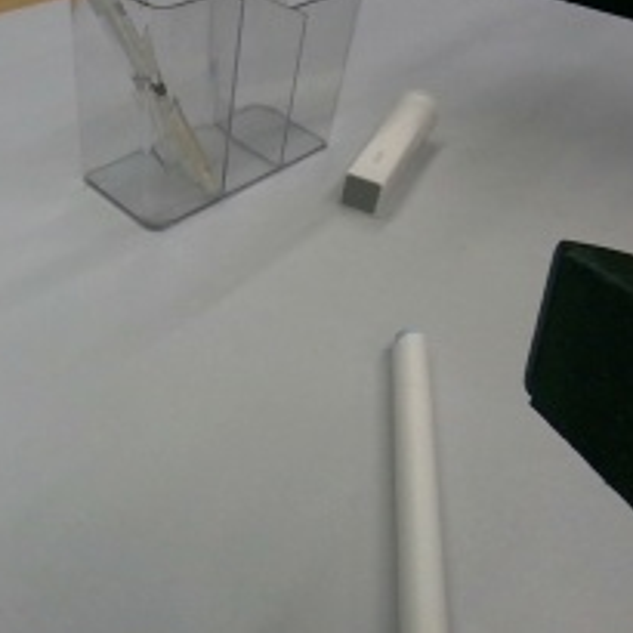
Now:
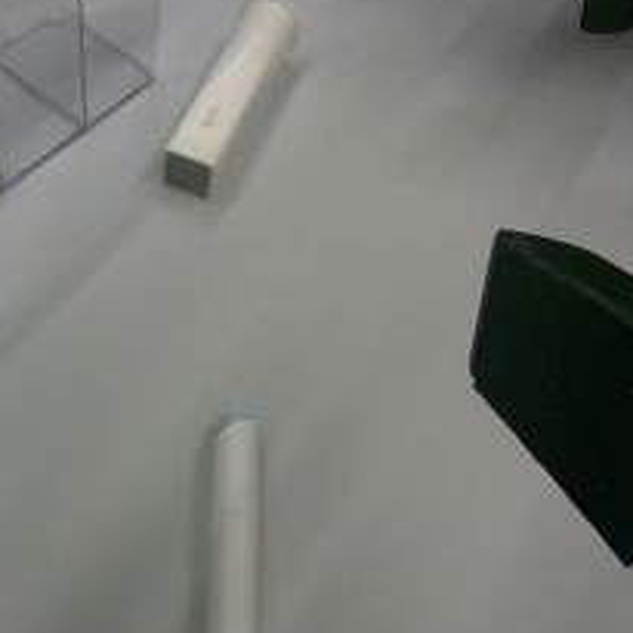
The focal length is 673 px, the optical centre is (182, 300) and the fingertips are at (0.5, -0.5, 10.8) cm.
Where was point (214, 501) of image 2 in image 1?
[396, 383]
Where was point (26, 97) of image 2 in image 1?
[238, 149]
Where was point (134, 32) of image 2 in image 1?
[319, 113]
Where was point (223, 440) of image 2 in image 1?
[401, 343]
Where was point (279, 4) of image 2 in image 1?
[424, 96]
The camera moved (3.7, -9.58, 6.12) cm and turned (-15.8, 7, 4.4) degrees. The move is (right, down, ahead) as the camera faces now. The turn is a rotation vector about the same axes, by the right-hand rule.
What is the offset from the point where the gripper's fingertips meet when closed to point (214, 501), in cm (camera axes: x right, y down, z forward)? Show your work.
In image 1: (396, 383)
Lens distortion: small
With the camera's turn undone = (396, 383) rotated by (15.8, -7, -4.4) degrees = (308, 183)
Shift in y = 183 - 501 = -318 px
Pixels from centre = 183 - 300 = -117 px
Depth = (focal length × move down - pixels from centre × move ahead) / shift = (673 × (-9.58) - (-117) × 6.12) / (-318) = (-6447.34 - (-716.04)) / (-318) = -5731.3 / (-318) = 18.0 cm
Right of the camera = (x - centre x) × depth / focal length = (214 - 182) × 18.0 / 673 = 0.9 cm
Down from the camera = (y - centre y) × depth / focal length = (501 - 300) × 18.0 / 673 = 5.4 cm
From the fingertips = (right, down, depth) - fingertips = (0.9, 5.4, 18.0) - (0.5, -0.5, 10.8) = (0.4, 5.9, 7.2) cm
Is that point where the fingertips would close? no
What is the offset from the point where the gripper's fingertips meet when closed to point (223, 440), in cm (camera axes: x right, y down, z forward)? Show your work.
In image 1: (401, 343)
Lens distortion: small
With the camera's turn undone = (401, 343) rotated by (15.8, -7, -4.4) degrees = (312, 143)
Shift in y = 143 - 440 = -297 px
Pixels from centre = 143 - 300 = -157 px
Depth = (focal length × move down - pixels from centre × move ahead) / shift = (673 × (-9.58) - (-157) × 6.12) / (-297) = (-6447.34 - (-960.84)) / (-297) = -5486.5 / (-297) = 18.5 cm
Right of the camera = (x - centre x) × depth / focal length = (223 - 182) × 18.5 / 673 = 1.1 cm
Down from the camera = (y - centre y) × depth / focal length = (440 - 300) × 18.5 / 673 = 3.8 cm
From the fingertips = (right, down, depth) - fingertips = (1.1, 3.8, 18.5) - (0.5, -0.5, 10.8) = (0.6, 4.3, 7.7) cm
Is that point where the fingertips would close? no
